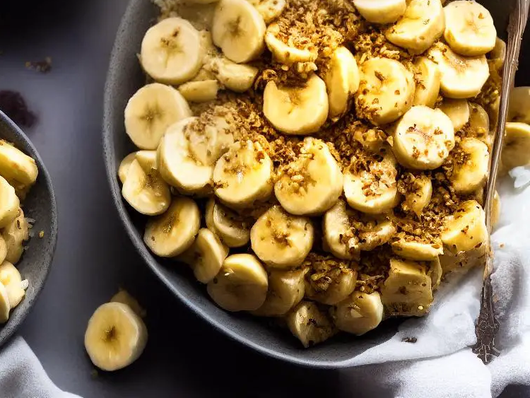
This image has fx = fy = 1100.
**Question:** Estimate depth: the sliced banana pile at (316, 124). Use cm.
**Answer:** 51.4

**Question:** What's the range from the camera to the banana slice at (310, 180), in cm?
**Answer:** 50.7

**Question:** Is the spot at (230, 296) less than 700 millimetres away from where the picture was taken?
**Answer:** yep

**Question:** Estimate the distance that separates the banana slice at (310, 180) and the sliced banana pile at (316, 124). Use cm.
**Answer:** 2.7

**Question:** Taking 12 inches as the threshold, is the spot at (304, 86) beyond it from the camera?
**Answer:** yep

